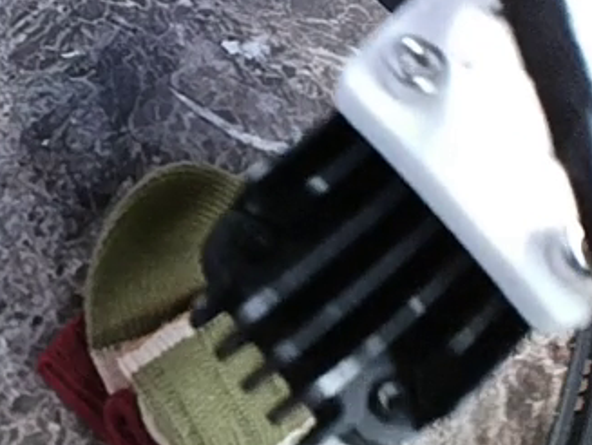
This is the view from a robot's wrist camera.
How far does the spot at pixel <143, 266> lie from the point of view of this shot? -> ~14.8 centimetres.
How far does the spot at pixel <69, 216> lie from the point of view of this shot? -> ~16.8 centimetres.
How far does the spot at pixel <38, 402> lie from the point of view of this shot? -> ~14.5 centimetres.
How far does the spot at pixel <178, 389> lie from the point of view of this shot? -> ~12.4 centimetres.
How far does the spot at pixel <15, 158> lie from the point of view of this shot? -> ~16.7 centimetres.
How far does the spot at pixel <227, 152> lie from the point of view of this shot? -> ~19.7 centimetres.
